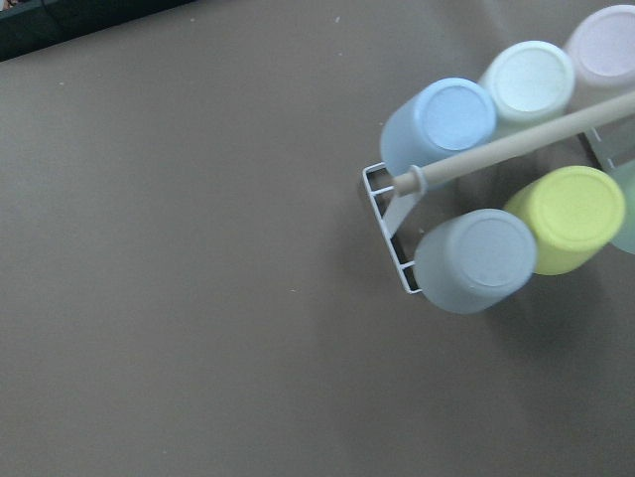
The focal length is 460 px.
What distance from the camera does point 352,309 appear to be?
439 millimetres

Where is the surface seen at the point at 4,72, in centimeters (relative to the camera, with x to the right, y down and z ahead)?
(-33.5, -18.1, 49.0)

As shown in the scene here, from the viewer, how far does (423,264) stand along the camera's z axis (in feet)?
1.02

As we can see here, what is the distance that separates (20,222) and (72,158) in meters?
0.08

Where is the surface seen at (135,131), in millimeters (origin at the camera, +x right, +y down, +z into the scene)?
(-188, -113, 474)

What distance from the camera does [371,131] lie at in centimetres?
46.5

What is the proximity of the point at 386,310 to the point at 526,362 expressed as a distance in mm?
137

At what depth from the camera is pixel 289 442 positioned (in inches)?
16.56

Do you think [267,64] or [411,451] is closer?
[411,451]

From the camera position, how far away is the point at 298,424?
1.387 feet

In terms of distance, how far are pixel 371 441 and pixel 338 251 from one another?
17.6cm

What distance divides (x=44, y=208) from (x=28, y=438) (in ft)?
0.72

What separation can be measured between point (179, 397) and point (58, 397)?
115mm

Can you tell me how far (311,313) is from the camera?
1.441ft

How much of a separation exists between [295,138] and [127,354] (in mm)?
264

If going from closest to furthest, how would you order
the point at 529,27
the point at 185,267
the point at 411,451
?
1. the point at 411,451
2. the point at 185,267
3. the point at 529,27

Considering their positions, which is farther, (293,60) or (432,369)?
(293,60)

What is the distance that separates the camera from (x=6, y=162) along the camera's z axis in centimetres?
47.2

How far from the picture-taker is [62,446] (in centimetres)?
42.4

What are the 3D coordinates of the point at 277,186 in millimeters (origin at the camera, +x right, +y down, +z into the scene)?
(-40, -55, 459)

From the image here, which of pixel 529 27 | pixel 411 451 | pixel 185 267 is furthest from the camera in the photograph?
pixel 529 27

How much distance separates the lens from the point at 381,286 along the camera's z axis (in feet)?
1.45

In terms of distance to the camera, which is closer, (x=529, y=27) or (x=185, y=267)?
(x=185, y=267)
